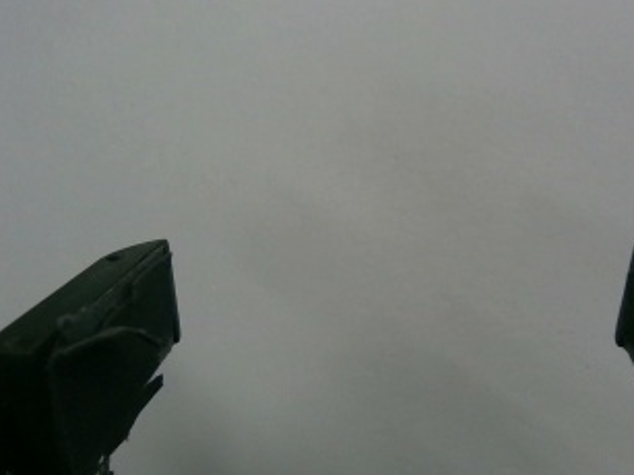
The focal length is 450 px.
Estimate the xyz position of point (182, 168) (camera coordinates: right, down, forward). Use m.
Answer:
(-0.063, -0.033, 0.216)

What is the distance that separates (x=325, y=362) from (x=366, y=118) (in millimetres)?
114

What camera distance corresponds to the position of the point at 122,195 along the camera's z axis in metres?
0.215

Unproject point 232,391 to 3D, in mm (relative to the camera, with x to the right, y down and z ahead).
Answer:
(-31, 58, 172)

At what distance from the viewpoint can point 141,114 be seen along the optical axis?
23.3cm

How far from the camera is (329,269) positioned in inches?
7.30

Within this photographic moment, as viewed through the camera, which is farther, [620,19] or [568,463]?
[620,19]

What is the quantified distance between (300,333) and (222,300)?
3.6 centimetres

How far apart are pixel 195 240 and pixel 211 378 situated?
0.060 meters

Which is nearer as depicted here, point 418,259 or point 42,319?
point 42,319

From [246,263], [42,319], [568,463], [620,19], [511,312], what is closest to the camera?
[42,319]

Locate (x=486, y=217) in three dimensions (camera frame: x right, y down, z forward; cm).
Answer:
(7.1, -0.8, 18.3)

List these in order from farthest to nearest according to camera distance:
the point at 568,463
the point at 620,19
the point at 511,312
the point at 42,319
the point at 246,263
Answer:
1. the point at 620,19
2. the point at 246,263
3. the point at 511,312
4. the point at 568,463
5. the point at 42,319

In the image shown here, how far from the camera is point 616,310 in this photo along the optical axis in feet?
0.525

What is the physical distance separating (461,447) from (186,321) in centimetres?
11.5

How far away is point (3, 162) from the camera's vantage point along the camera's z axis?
0.767 feet

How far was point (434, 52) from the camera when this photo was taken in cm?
22.3

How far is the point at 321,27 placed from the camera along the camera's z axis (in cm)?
24.1

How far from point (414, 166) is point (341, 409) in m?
0.107

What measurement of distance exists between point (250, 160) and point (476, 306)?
0.120m

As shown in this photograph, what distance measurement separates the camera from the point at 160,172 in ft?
0.713

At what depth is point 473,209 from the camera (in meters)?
0.186

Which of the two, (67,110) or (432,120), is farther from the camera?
(67,110)
